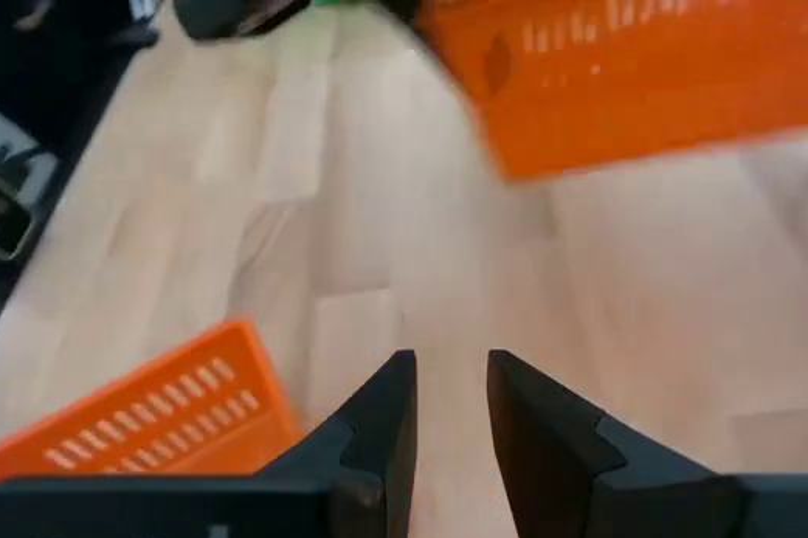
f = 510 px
Prompt: Need to align with the orange basket at 191,417: what's my horizontal and vertical correction, in cm?
Response: 10.5 centimeters left and 7.4 centimeters down should do it.

Prompt: What's the along-axis gap between the gripper tips and the orange basket at 191,417, in cm?
Response: Estimated 8.5 centimeters.

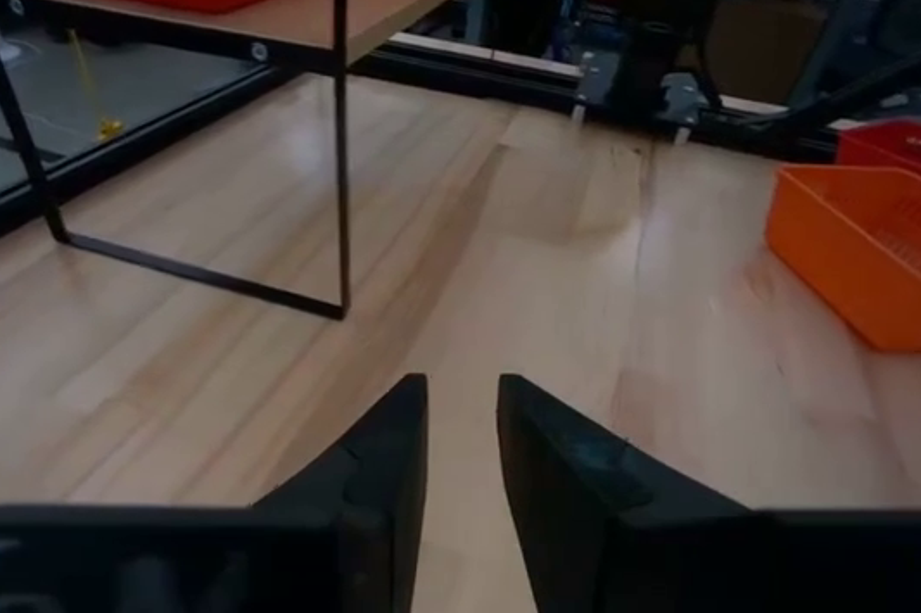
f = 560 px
Prompt: What's the along-axis gap between the gripper tips and the orange basket at 906,294, in cm?
Response: Estimated 20.2 centimeters.

